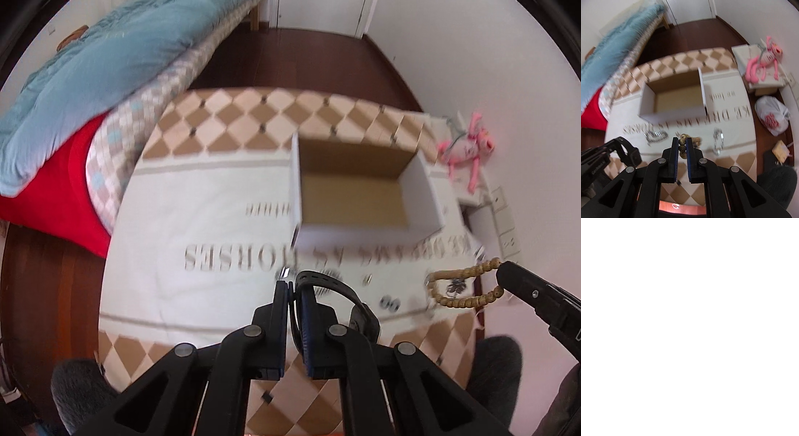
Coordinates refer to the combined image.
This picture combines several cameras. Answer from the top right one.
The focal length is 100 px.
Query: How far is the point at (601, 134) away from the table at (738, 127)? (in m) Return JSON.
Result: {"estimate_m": 1.454}
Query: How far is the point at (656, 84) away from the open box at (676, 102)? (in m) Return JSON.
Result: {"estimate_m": 0.094}
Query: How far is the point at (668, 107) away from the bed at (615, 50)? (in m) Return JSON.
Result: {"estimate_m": 0.567}
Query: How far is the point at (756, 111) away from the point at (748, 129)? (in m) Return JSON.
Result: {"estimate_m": 0.516}
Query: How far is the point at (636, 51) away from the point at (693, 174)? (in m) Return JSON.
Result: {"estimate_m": 0.874}
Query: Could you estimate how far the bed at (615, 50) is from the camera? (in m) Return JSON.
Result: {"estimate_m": 0.459}
